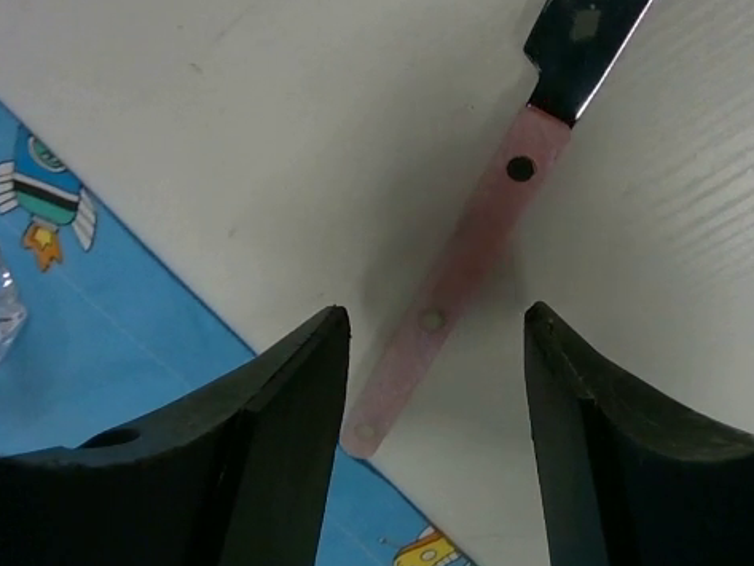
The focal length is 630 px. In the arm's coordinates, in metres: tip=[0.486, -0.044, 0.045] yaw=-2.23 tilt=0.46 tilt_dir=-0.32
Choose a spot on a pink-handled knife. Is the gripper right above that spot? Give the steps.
Pink-handled knife: pixel (493, 206)
Going straight down, the gripper lands at: (445, 287)
Offset right in the image ≈ 0.012 m
Offset up in the image ≈ 0.023 m
Image right, in the arm's axes = (cos(yaw), sin(yaw)) = (cos(-2.23), sin(-2.23)) = (-0.612, -0.790)
Image up, in the arm's axes = (-sin(yaw), cos(yaw)) = (0.790, -0.612)
Move = offset right × image right + offset up × image up = 0.012 × (-0.612, -0.790) + 0.023 × (0.790, -0.612) = (0.011, -0.024) m
Target = tip + move = (0.486, -0.044) + (0.011, -0.024) = (0.497, -0.068) m
Length of the move = √(0.011² + (-0.024)²) = 0.026 m
Lined up (within 0.02 m)? 0.026 ≥ 0.02, so no
